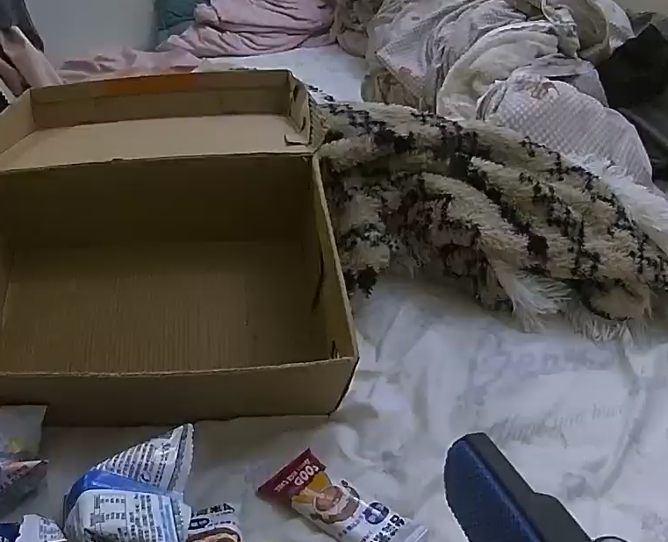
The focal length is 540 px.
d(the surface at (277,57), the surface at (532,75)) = 914 millimeters
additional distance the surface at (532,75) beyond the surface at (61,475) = 311 millimeters
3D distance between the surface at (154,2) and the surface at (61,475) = 1610 millimeters
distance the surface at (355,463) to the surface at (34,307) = 297 millimeters
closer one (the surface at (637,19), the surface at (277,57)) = the surface at (637,19)
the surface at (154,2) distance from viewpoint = 1512 millimeters
